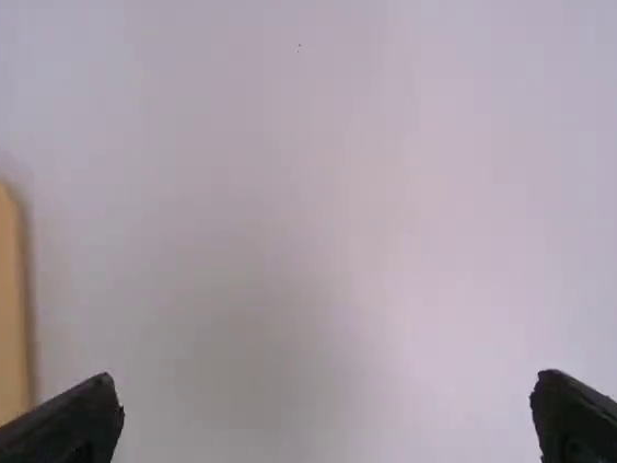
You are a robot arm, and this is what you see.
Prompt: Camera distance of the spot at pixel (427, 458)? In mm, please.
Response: 217

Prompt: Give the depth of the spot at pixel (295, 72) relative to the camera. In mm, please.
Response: 252

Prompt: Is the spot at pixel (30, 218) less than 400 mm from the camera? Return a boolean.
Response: True

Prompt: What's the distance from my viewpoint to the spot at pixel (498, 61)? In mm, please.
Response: 255

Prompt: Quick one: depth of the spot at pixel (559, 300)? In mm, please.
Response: 232

